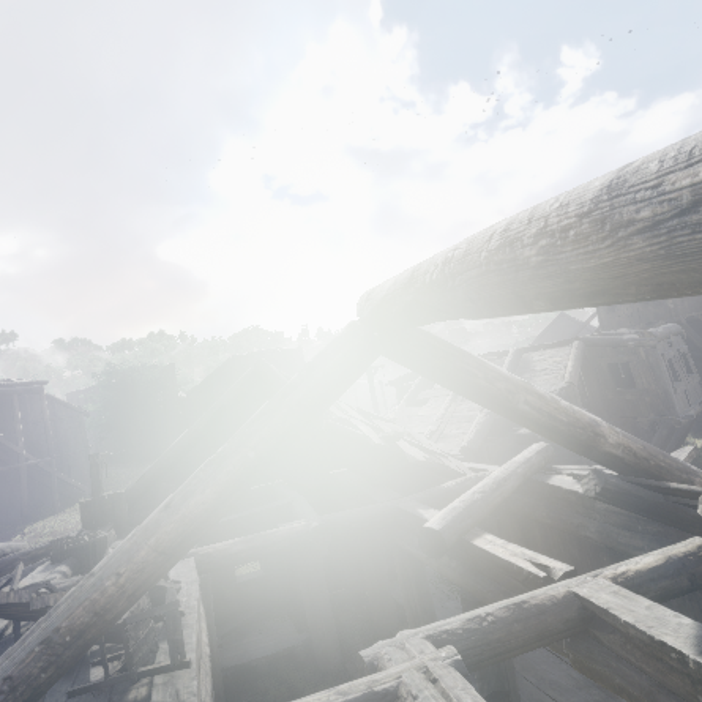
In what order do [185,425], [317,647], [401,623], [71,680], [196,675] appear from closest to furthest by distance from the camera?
[196,675] → [71,680] → [317,647] → [401,623] → [185,425]

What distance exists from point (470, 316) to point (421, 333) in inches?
83.5

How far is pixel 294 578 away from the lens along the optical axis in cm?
1353

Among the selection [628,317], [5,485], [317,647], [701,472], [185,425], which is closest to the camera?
[701,472]

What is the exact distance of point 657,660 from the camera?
4.48 meters

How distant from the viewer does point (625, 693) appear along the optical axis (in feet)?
16.1

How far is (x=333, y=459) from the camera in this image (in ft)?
46.2

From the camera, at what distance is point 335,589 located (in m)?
14.1

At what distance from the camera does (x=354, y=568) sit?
47.2 feet

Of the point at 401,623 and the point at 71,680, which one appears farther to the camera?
the point at 401,623

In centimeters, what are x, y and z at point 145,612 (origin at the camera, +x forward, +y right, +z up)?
(472, -187, -234)

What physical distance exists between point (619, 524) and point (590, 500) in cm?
54

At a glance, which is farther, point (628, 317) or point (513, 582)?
point (628, 317)

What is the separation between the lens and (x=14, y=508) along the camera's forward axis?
3502 cm

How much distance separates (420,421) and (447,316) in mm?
17699

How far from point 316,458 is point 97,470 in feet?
25.7

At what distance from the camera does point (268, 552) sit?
29.2 feet

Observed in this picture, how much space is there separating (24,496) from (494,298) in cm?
3956

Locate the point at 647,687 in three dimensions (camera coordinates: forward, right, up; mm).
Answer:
(4627, 2418, -2729)

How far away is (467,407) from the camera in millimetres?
19809

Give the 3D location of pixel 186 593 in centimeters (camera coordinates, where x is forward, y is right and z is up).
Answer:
(686, -217, -315)

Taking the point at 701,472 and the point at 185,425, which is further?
the point at 185,425

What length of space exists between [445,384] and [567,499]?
211 inches
